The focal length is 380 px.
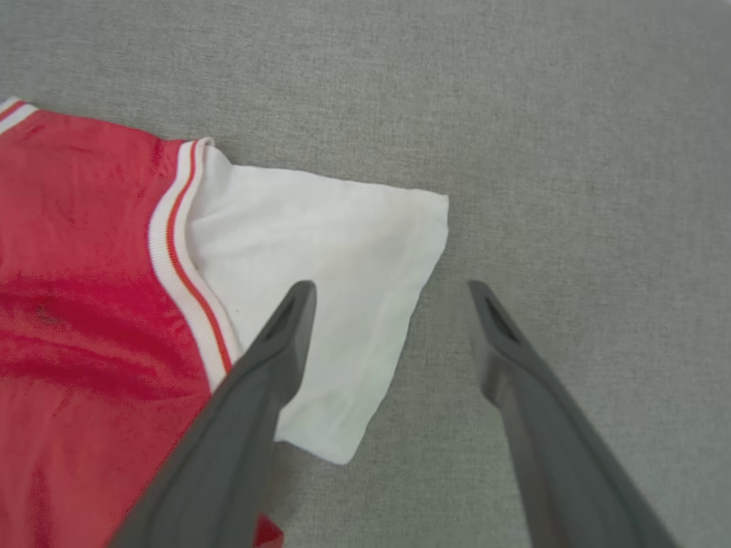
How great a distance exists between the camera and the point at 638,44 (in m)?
0.207

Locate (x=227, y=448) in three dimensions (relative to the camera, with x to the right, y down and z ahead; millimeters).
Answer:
(-23, 30, 64)

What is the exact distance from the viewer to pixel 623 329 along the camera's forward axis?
0.633ft

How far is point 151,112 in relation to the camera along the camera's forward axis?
18.0 centimetres

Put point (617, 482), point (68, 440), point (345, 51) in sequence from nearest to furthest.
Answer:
point (617, 482) → point (68, 440) → point (345, 51)

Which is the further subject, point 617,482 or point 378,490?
point 378,490

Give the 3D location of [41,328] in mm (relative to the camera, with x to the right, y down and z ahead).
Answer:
(-141, 24, 164)

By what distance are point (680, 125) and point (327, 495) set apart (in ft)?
0.934

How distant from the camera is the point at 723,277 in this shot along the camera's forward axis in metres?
0.202

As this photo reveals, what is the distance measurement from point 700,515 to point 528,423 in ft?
0.778

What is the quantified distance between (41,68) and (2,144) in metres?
0.042

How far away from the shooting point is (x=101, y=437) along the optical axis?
0.540 feet

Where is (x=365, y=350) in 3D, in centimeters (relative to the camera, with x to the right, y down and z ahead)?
(0.0, 3.7, 17.9)

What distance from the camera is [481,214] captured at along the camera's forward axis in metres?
0.188

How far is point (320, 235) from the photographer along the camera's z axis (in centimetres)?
18.0

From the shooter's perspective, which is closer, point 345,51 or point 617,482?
point 617,482

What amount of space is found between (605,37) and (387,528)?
0.297 m

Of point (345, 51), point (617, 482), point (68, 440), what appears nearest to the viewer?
point (617, 482)

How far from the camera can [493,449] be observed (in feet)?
0.604

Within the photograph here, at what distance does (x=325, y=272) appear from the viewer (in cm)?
17.8

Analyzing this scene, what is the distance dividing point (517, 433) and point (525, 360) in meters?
0.015

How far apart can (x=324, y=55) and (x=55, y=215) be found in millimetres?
148
